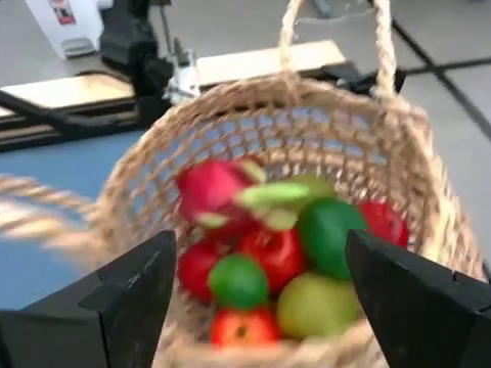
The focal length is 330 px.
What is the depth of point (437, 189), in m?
0.196
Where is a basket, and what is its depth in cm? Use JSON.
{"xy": [332, 133], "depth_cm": 34.7}
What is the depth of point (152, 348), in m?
0.085
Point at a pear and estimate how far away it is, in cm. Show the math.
Position in the image: (316, 303)
Endpoints: (317, 274), (317, 335)
Span in the image = 335 - 274 = 61 px
True span: about 5.7 cm
Depth = focal length * true span / span in the image = 330 * 5.7 / 61 = 30.8 cm
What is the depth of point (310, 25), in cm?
222.4
